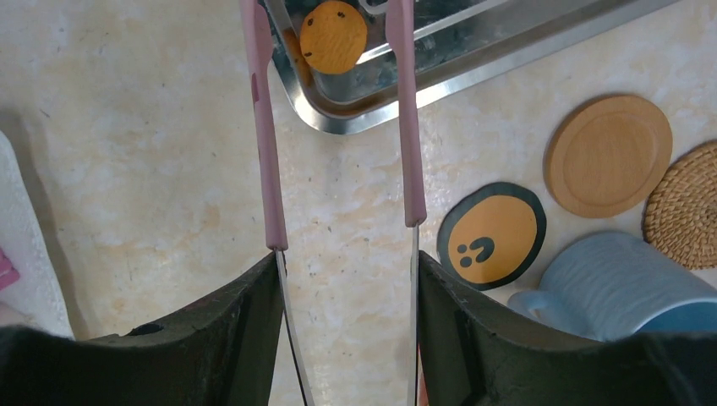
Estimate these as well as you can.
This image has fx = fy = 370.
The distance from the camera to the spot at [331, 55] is 23.1 cm.
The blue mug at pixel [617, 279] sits 24.0 cm from the camera.
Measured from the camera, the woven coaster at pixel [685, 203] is 27.5 cm away.
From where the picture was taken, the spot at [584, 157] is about 26.0 cm away.
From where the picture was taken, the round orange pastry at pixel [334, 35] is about 22.7 cm away.
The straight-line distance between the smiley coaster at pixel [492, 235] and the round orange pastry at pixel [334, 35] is 18.4 cm.
